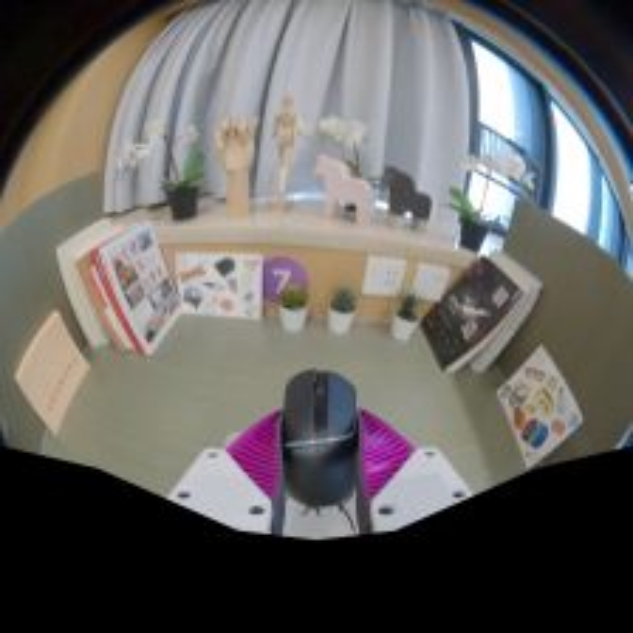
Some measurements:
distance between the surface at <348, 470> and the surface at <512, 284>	18.4 in.
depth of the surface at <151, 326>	16.6 in.
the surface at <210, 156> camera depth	26.3 in.
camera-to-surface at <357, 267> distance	20.0 in.
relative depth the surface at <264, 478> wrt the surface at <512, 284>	-11.3 in.
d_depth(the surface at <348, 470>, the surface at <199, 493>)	2.3 in.
